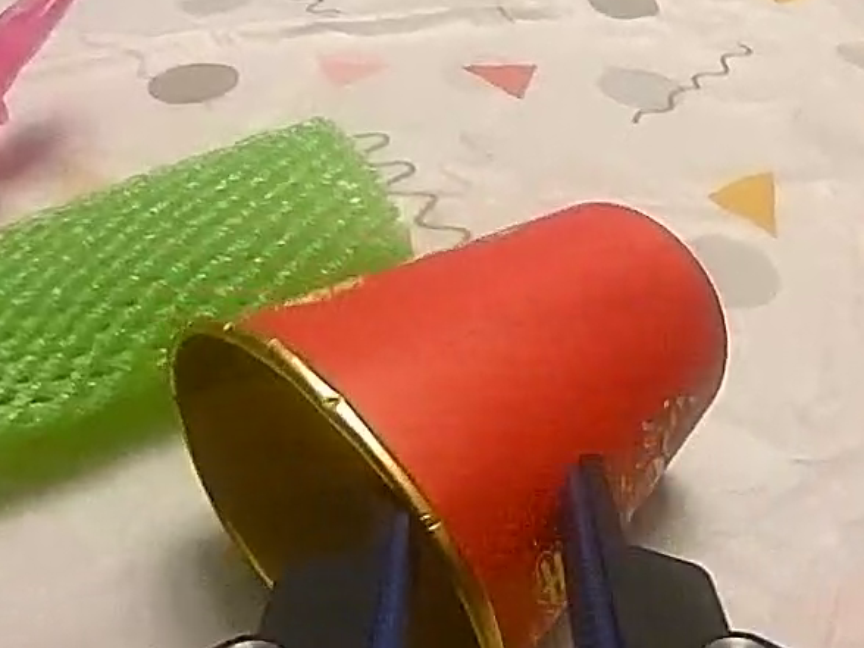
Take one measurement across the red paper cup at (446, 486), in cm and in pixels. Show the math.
Physical size ≈ 9.0 cm
Endpoints: (243, 553), (712, 399)
Size in the image = √((712 − 243)² + (553 − 399)²) = 494 px
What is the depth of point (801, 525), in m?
0.180
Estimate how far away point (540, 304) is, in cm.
14.2
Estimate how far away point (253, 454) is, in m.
0.154
